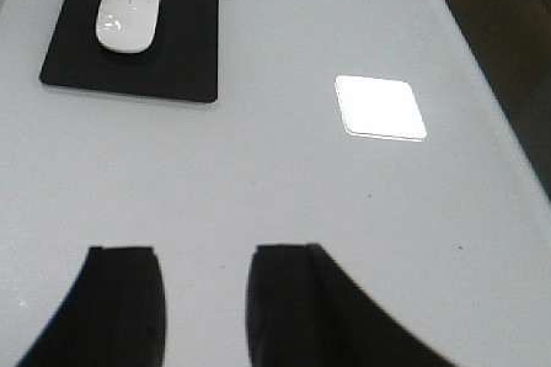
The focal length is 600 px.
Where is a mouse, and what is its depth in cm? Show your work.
Position in the image: (126, 24)
Opposite edges: (98, 15), (156, 23)
Size in pixels = √((156 − 98)² + (23 − 15)²) = 59 px
Physical size ≈ 5.8 cm
Depth = focal length × physical size / size in pixels = 600 × 5.8 / 59 = 59.0 cm
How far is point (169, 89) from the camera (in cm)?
56.0
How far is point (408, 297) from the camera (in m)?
0.440
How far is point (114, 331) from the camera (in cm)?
8.4
